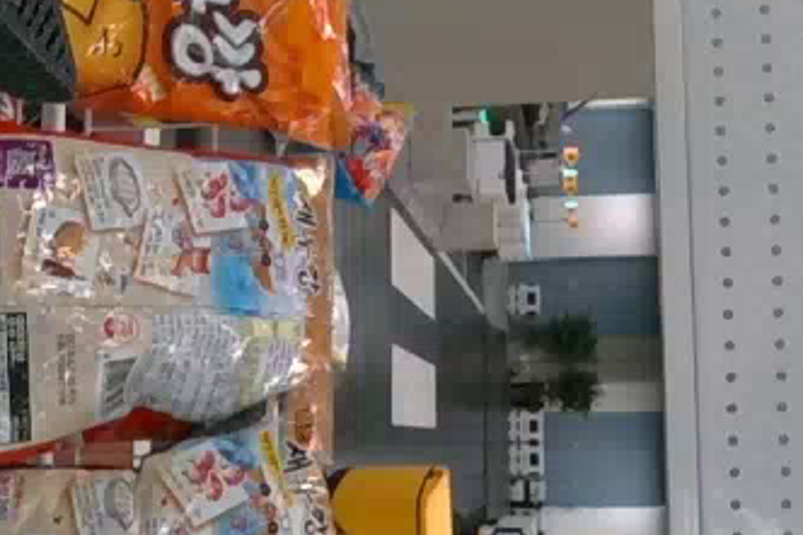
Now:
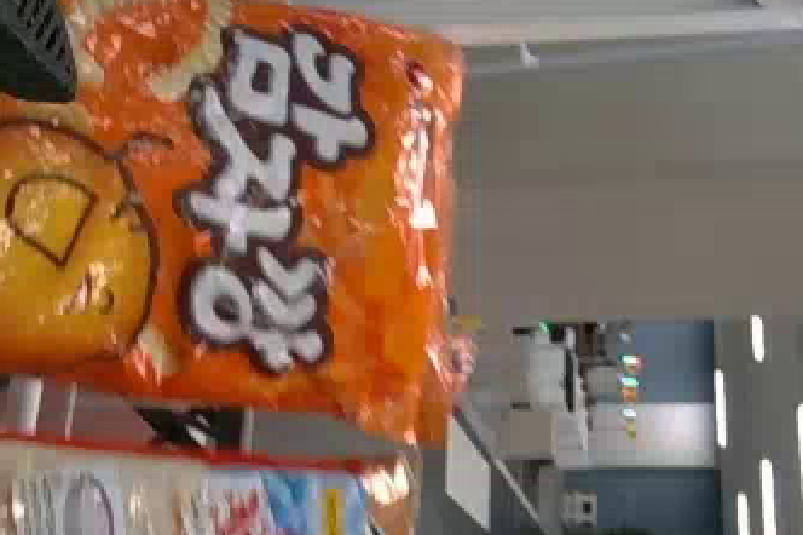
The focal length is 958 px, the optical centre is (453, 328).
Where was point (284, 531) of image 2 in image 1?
[245, 197]
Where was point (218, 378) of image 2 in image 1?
[193, 102]
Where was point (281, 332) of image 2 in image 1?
[233, 69]
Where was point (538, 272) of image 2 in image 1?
[464, 57]
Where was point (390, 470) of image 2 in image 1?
[313, 167]
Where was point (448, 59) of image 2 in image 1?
out of view
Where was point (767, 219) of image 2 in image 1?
out of view
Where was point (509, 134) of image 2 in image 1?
out of view
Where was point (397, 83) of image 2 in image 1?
out of view
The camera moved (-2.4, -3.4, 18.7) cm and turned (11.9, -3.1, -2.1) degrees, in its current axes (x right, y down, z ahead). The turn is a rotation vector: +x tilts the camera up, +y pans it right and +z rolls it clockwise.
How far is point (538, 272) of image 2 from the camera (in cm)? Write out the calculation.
Match in image 1: (464, 57)
Lens distortion: small
With the camera's turn undone = (464, 57) rotated by (-11.9, 3.1, 2.1) degrees = (521, 264)
Shift in x = 521 - 538 = -17 px
Pixels from centre = 521 - 453 = 68 px
Depth = (focal length * move right - pixels from centre * move ahead) / shift = (958 * (-2.4) - 68 * 18.7) / (-17) = (-2299.2 - 1271.6) / (-17) = -3570.8 / (-17) = 210.0 cm
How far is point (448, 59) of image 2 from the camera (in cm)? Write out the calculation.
Match in image 1: out of view, so can't triangulate
Estimated depth ~ 37.4 cm
